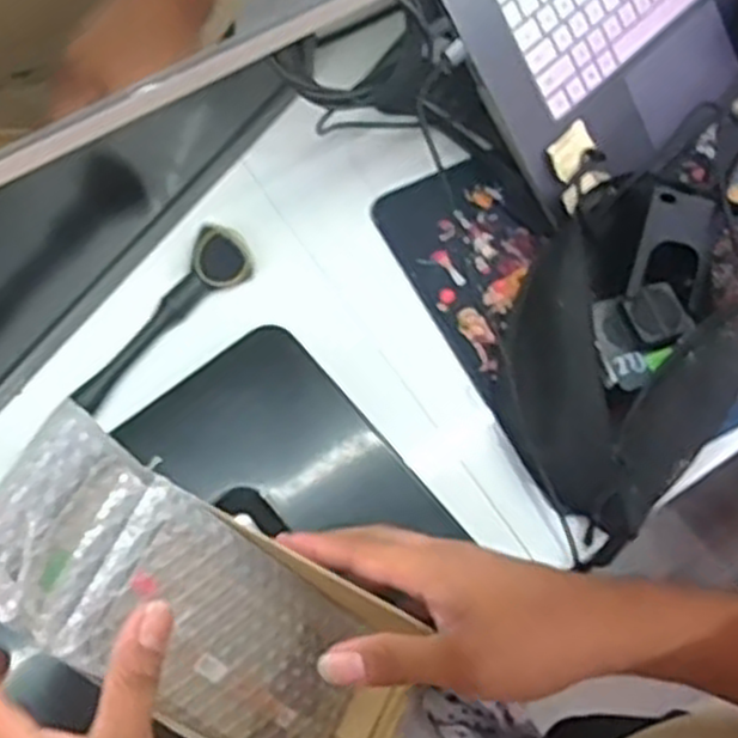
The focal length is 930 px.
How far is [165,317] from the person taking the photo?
70.5 centimetres

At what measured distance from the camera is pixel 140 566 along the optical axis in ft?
1.442

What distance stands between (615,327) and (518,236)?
0.121 meters

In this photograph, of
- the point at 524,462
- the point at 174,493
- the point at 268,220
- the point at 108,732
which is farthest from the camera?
the point at 268,220

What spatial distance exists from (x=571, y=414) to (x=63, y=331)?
0.397m

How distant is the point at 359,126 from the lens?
0.784m

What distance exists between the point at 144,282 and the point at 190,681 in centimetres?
36.7

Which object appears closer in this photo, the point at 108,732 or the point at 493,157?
the point at 108,732

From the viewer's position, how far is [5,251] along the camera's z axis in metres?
0.697

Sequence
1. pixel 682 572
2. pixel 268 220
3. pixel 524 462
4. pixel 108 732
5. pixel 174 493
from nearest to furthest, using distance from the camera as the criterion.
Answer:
pixel 108 732 → pixel 174 493 → pixel 524 462 → pixel 268 220 → pixel 682 572

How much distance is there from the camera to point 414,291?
74.1 cm

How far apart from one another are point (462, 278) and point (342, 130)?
16.5cm

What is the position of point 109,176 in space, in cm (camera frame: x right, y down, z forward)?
(-20.4, -15.1, 72.9)

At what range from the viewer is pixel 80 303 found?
0.740 metres

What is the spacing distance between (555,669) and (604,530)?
0.840 feet

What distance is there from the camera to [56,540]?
1.381 feet

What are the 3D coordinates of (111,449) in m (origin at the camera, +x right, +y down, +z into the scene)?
(-0.121, 0.038, 0.439)

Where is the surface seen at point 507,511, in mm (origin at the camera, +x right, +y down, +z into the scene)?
(100, 103, 680)

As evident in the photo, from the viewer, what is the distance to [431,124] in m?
0.796

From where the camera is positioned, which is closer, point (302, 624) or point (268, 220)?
point (302, 624)

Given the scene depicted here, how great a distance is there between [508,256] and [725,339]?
0.176 metres

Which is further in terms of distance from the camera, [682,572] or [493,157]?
[682,572]

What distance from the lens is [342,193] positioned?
30.39 inches
